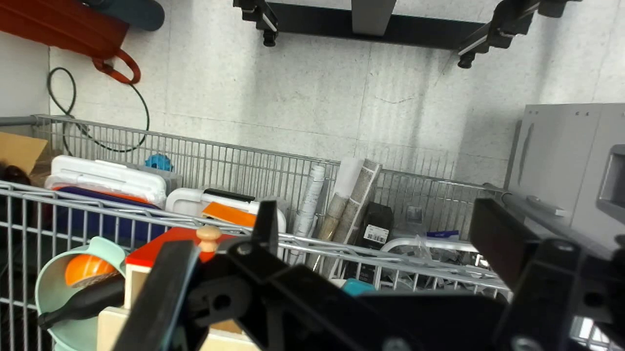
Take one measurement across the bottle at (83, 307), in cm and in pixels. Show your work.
Actual size ≈ 3.0 cm
Opposite edges: (77, 292), (88, 318)
Size in the image = √((88 − 77)² + (318 − 292)²) = 28 px
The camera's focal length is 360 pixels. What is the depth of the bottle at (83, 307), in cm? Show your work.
Distance = focal length × actual size / size in the image = 360 × 3.0 / 28 = 38.6 cm
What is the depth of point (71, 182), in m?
0.848
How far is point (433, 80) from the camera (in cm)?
101.6
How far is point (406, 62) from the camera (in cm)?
101.6
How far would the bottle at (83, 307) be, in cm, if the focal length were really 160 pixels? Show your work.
Distance = focal length × actual size / size in the image = 160 × 3.0 / 28 = 17.1 cm
